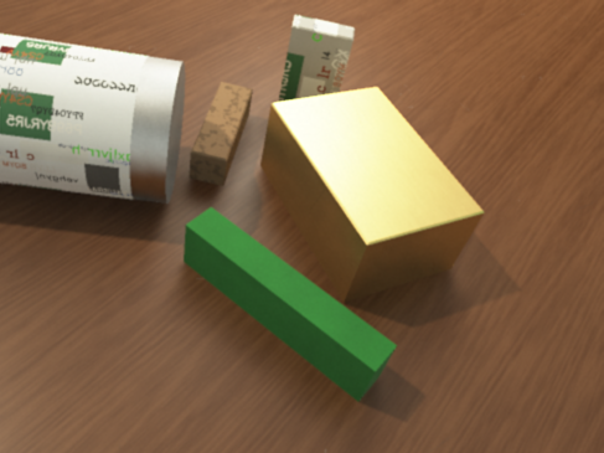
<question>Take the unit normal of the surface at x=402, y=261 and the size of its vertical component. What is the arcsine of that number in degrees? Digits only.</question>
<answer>0</answer>
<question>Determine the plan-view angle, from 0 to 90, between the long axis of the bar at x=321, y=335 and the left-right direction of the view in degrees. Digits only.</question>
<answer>38</answer>
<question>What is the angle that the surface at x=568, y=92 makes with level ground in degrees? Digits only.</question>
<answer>0</answer>
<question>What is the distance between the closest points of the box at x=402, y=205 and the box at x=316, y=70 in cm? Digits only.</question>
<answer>2.7</answer>
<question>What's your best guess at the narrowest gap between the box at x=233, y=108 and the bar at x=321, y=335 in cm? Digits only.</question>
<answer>3.9</answer>
